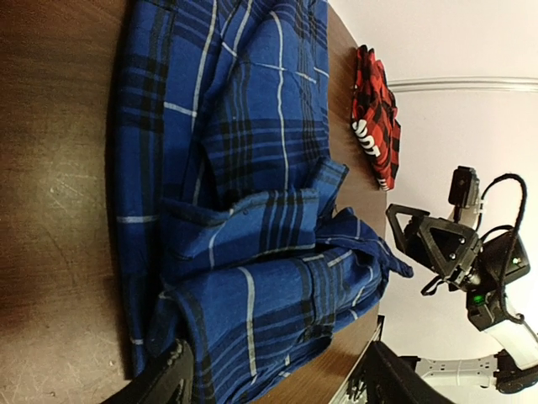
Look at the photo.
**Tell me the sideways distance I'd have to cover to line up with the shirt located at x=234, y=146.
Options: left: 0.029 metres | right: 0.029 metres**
left: 0.029 metres

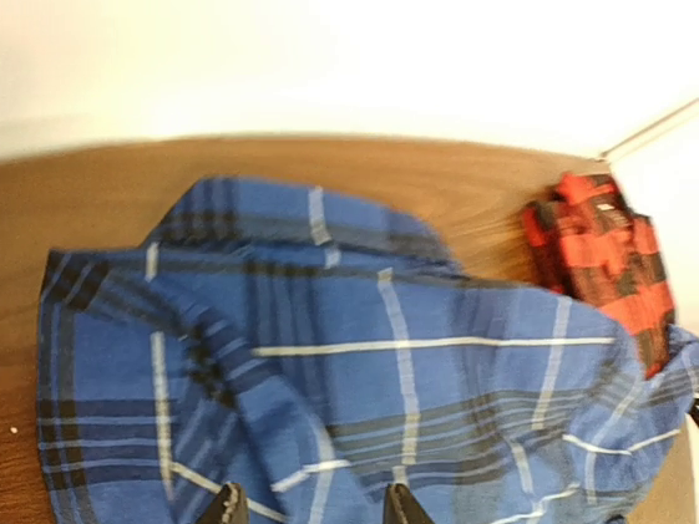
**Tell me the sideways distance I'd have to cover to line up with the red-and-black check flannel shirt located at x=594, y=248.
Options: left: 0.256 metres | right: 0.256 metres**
right: 0.256 metres

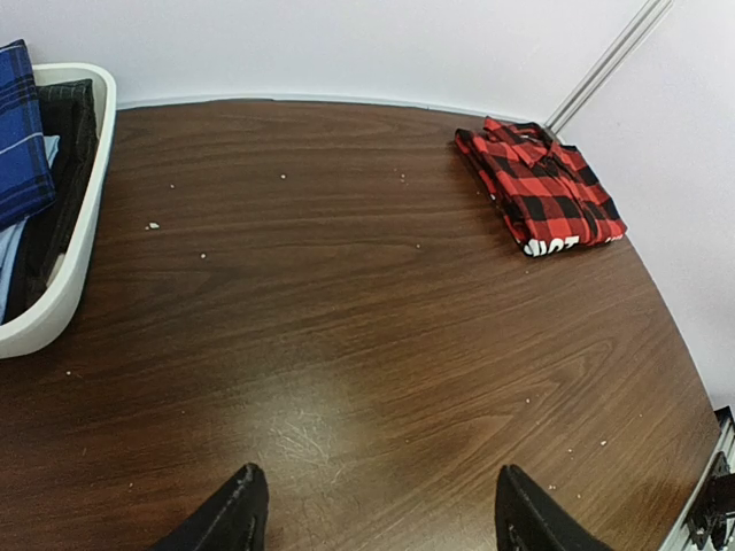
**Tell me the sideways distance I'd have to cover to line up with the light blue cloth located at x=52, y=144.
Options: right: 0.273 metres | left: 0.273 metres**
left: 0.273 metres

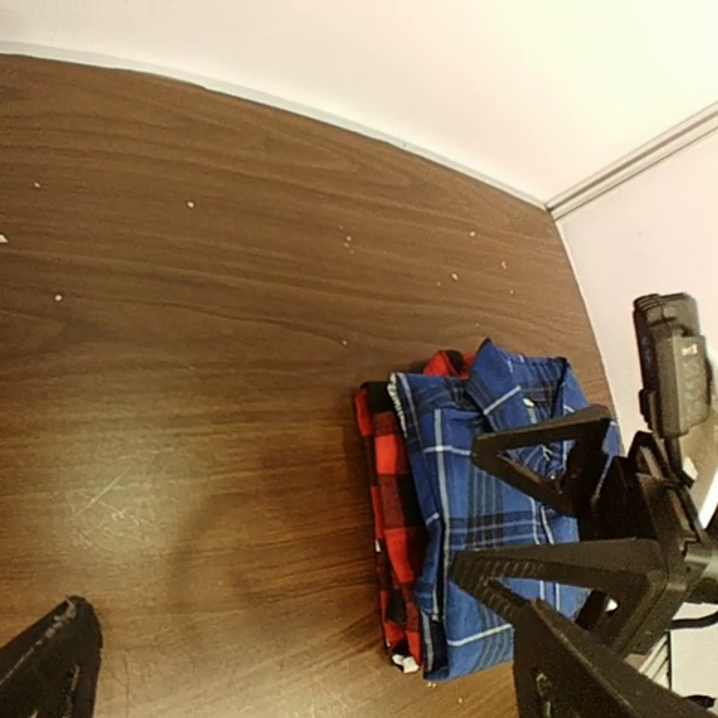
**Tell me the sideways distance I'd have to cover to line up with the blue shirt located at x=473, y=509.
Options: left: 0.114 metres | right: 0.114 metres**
right: 0.114 metres

